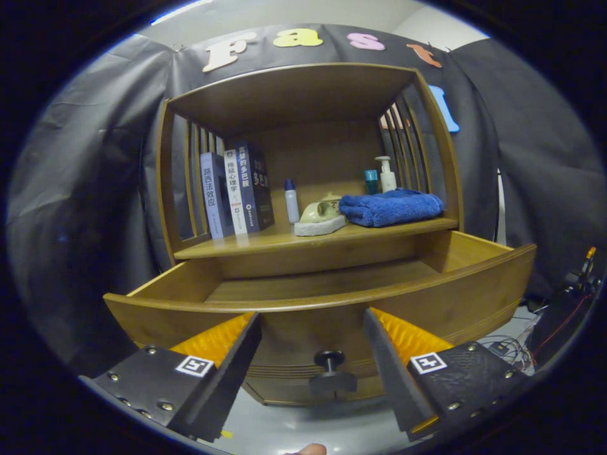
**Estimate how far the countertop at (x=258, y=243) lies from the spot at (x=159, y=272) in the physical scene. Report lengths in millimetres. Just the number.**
579

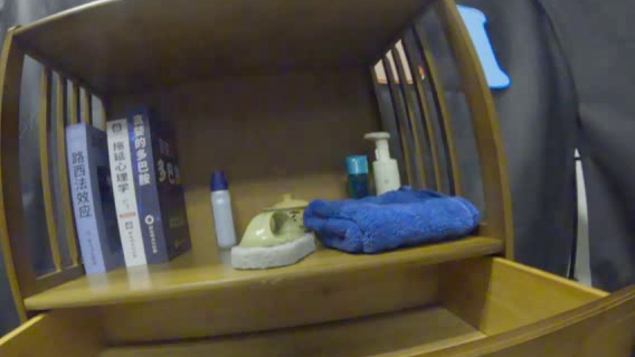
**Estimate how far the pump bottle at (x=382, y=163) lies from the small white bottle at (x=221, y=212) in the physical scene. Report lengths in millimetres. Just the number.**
284

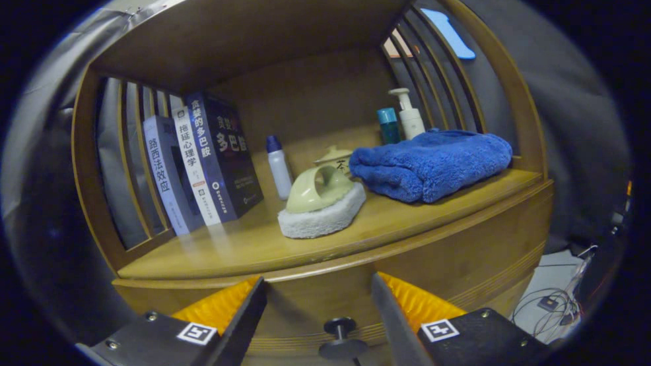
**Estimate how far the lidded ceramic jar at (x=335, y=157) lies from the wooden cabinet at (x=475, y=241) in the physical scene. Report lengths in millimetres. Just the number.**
271

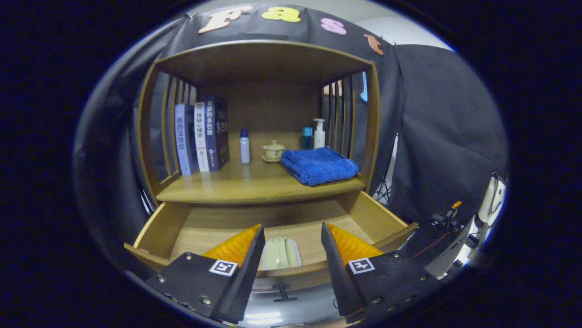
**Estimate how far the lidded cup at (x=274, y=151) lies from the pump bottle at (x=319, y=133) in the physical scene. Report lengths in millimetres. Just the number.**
191

